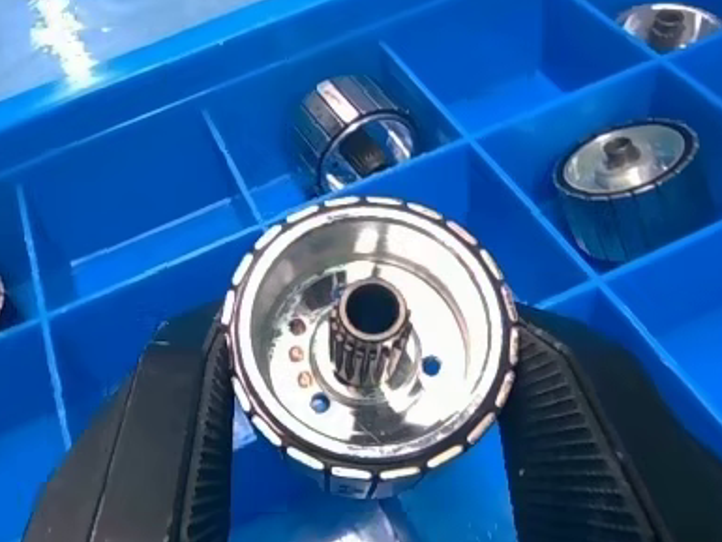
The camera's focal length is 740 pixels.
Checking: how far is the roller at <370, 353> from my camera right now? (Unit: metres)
~0.086 m

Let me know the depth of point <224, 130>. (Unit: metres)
~0.200 m

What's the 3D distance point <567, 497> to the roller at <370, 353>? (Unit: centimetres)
~2.5 cm

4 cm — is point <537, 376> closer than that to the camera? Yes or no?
no

